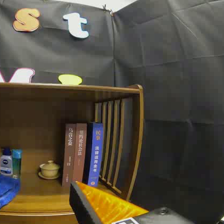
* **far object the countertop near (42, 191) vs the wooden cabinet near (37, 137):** The wooden cabinet
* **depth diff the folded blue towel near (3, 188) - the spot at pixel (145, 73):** -80 cm
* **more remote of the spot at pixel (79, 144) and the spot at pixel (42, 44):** The spot at pixel (42, 44)
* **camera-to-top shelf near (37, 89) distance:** 39 cm
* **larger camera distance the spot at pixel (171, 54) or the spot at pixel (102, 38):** The spot at pixel (102, 38)
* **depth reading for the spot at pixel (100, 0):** 143 cm
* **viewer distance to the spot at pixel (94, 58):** 125 cm
